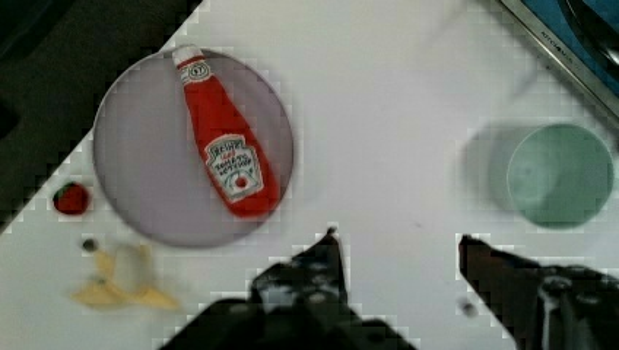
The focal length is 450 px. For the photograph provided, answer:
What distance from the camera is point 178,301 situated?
0.57m

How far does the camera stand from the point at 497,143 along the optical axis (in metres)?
0.58

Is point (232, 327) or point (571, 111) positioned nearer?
point (232, 327)

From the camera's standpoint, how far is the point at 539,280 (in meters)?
0.14

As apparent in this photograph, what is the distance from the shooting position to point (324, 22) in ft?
1.90

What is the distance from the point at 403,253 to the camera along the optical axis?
0.58 metres

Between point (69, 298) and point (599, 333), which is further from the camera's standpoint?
point (69, 298)

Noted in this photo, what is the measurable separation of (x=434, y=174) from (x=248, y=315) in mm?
509

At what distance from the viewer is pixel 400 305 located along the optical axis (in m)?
0.58

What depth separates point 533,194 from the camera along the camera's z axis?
0.57m

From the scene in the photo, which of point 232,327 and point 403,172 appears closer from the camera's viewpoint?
point 232,327

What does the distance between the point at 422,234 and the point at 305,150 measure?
0.18 meters

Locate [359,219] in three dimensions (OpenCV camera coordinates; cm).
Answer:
(5.5, 6.5, 57.8)

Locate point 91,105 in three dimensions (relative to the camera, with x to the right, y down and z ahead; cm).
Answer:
(-64.2, -18.0, 129.1)

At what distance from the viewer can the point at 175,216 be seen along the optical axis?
0.56m

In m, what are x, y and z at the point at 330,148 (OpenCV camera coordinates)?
(0.018, -0.027, 0.578)

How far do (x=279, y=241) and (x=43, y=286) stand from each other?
30.3 cm

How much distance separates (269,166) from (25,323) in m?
0.37

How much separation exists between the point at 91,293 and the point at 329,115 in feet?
1.23

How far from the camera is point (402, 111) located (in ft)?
1.90
